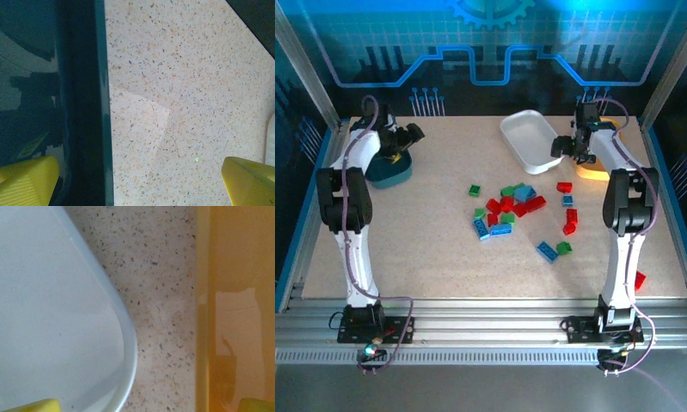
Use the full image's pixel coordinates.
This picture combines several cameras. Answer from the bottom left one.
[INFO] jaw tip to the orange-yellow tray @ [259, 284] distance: 0.118 metres
